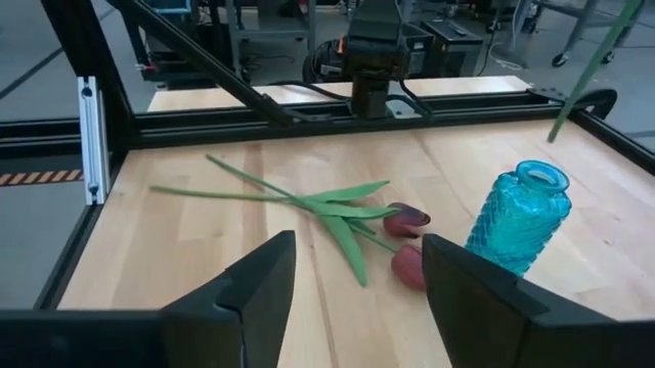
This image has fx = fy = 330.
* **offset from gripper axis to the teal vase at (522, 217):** Right: 13.1cm / down: 5.0cm.
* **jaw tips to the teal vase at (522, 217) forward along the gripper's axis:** 12.1cm.
